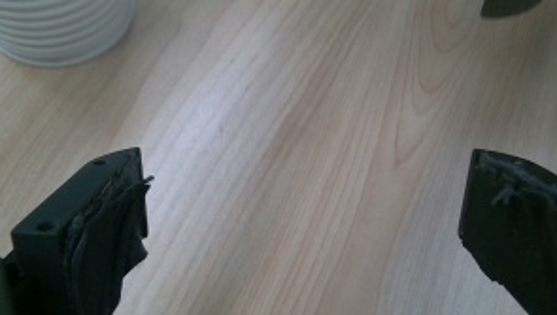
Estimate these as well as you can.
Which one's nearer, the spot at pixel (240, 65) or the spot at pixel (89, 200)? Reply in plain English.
The spot at pixel (240, 65) and the spot at pixel (89, 200) differ in depth, and the closer of them is the spot at pixel (89, 200).
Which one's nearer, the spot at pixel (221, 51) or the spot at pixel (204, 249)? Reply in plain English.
The spot at pixel (221, 51) and the spot at pixel (204, 249) differ in depth, and the closer of them is the spot at pixel (204, 249).
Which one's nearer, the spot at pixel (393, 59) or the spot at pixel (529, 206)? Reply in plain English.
The spot at pixel (393, 59) and the spot at pixel (529, 206) differ in depth, and the closer of them is the spot at pixel (529, 206).
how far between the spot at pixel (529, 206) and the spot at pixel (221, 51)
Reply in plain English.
The actual distance between the spot at pixel (529, 206) and the spot at pixel (221, 51) is close to 6.4 inches.
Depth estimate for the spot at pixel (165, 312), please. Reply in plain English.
Along the camera's viewing axis, the spot at pixel (165, 312) is 6.0 inches out.
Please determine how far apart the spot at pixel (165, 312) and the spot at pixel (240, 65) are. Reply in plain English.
The estimated distance from the spot at pixel (240, 65) to the spot at pixel (165, 312) is 4.7 inches.
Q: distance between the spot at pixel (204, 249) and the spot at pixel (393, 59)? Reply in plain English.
Taking depth into account, the spot at pixel (204, 249) and the spot at pixel (393, 59) are 5.5 inches apart.
